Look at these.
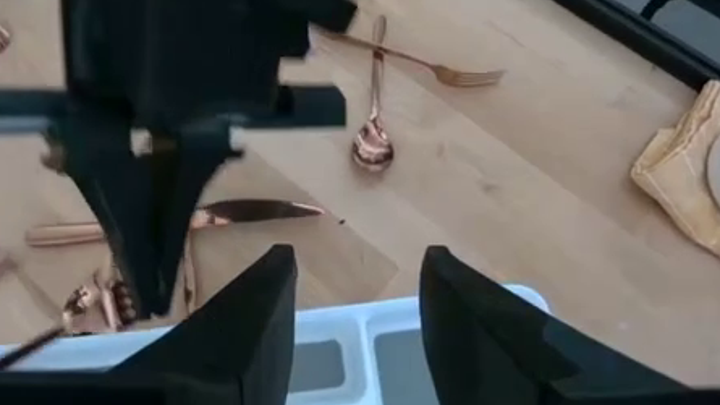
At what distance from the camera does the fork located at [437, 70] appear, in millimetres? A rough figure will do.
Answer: approx. 463 millimeters
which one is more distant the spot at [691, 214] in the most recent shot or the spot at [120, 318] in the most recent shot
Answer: the spot at [691, 214] in the most recent shot
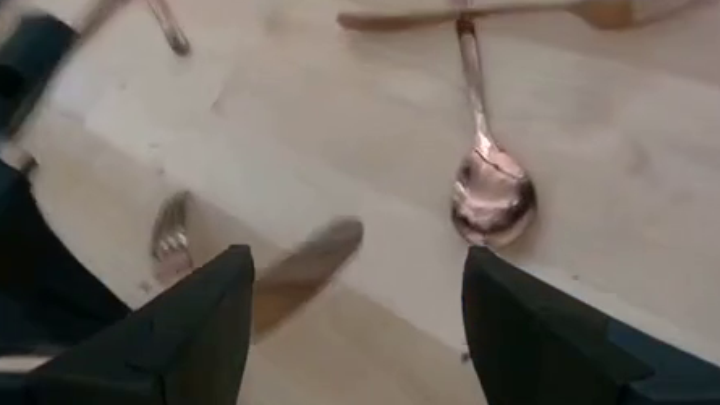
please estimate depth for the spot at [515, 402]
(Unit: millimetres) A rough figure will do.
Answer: approx. 87 millimeters
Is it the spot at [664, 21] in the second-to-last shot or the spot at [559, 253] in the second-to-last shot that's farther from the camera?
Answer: the spot at [664, 21] in the second-to-last shot
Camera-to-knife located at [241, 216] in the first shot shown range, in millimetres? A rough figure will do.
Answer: approx. 407 millimeters
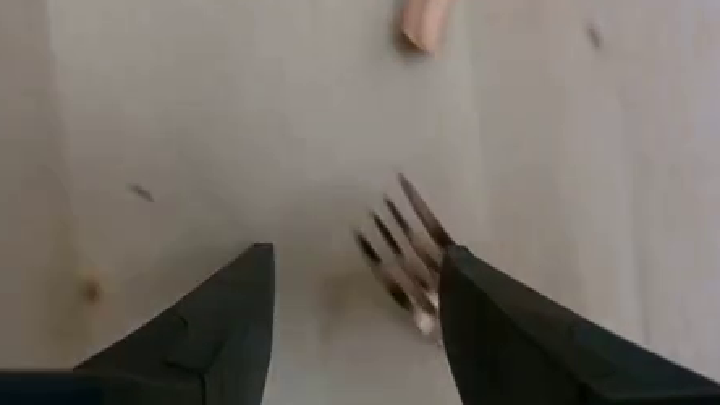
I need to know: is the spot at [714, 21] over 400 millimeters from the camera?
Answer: nope
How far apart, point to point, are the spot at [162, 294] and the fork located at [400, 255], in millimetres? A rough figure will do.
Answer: approx. 52 millimeters
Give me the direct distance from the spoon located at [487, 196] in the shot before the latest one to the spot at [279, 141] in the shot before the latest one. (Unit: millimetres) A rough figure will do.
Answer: approx. 114 millimeters
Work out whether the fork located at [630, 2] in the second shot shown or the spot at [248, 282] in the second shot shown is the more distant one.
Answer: the fork located at [630, 2] in the second shot shown
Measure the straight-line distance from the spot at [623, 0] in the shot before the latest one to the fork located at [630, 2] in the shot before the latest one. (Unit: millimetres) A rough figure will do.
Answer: approx. 3 millimeters
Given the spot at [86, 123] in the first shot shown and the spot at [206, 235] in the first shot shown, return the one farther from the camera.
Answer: the spot at [206, 235] in the first shot shown
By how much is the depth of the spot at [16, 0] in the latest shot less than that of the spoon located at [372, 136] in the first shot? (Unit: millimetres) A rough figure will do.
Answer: 350 millimeters
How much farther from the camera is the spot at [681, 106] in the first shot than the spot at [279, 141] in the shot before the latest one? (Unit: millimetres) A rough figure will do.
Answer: 205 millimeters
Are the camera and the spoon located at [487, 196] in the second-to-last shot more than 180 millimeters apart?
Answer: yep
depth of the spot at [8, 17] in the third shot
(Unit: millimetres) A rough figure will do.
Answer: approx. 85 millimeters
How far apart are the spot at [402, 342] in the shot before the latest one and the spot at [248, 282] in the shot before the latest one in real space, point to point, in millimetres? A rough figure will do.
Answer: approx. 145 millimeters
